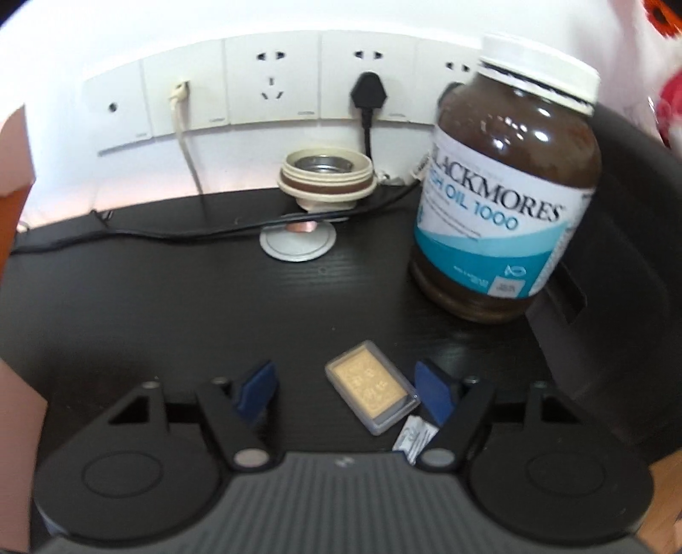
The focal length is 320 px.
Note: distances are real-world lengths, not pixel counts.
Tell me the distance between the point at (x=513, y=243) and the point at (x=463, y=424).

Around 0.108 m

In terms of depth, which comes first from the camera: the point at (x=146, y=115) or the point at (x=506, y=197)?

The point at (x=506, y=197)

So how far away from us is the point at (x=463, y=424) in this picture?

Around 0.068 m

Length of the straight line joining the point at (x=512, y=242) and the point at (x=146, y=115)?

Around 0.328 m

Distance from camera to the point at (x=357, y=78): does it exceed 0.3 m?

No

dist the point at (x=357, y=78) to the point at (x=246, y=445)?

Around 0.282 m

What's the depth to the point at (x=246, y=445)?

Around 0.061 m

